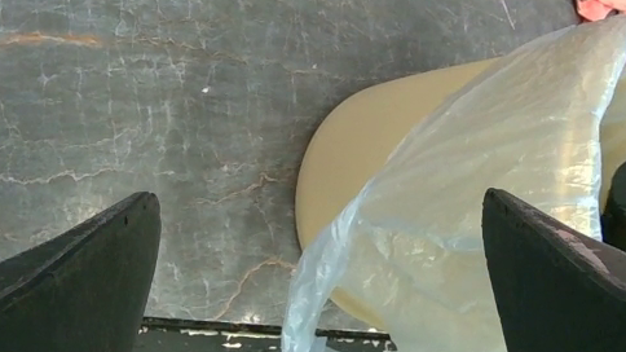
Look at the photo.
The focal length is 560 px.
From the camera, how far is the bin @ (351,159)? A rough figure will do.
Roughly 0.41m.
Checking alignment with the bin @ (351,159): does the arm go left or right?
Right.
